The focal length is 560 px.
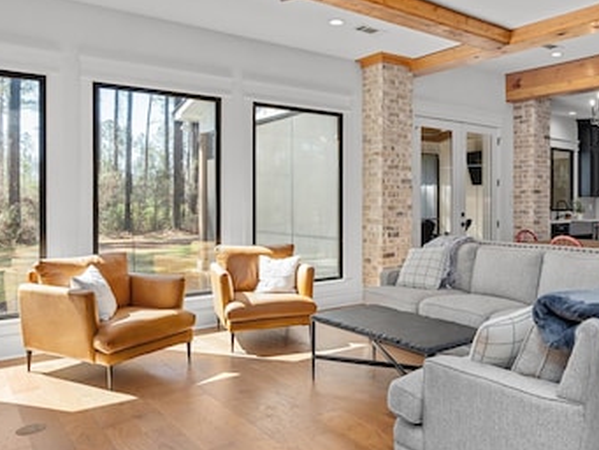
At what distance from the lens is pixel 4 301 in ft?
17.2

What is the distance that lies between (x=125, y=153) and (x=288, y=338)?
92.1 inches

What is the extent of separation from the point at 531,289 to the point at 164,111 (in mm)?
3904

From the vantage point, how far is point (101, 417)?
3.64 meters

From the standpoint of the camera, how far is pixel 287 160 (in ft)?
21.5

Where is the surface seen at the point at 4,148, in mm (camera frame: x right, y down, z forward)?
(-2426, -658, 5186)

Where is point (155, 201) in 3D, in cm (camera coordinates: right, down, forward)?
(-137, -24, 582)

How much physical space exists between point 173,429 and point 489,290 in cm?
264

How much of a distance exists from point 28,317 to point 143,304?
80cm

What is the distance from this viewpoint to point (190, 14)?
17.7 feet

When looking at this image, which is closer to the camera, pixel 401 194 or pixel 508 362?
pixel 508 362

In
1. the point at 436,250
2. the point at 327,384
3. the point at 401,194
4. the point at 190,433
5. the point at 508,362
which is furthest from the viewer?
the point at 401,194

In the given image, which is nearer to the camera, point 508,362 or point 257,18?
point 508,362

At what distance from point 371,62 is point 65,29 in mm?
3215

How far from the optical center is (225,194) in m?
6.03

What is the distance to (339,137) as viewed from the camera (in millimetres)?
6808

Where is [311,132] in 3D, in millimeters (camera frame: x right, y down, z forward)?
(171, -1106, 6697)

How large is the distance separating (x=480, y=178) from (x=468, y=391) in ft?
20.1

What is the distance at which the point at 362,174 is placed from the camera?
688 cm

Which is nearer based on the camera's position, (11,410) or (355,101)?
(11,410)

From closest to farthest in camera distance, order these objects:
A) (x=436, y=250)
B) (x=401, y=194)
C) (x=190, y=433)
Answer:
(x=190, y=433) < (x=436, y=250) < (x=401, y=194)

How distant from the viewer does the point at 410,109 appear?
6.75 meters

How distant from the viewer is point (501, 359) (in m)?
2.17
